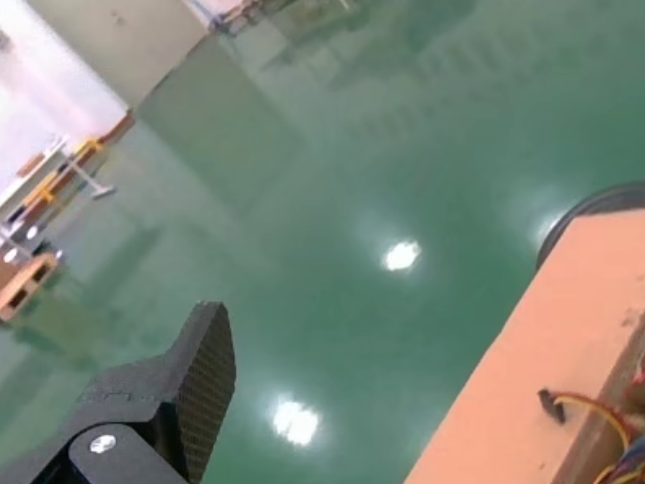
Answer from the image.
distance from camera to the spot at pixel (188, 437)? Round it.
13 centimeters.
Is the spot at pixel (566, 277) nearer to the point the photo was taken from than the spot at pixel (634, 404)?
No.
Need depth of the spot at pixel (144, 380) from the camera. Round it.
13 centimeters.
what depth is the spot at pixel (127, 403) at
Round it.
12 centimeters.
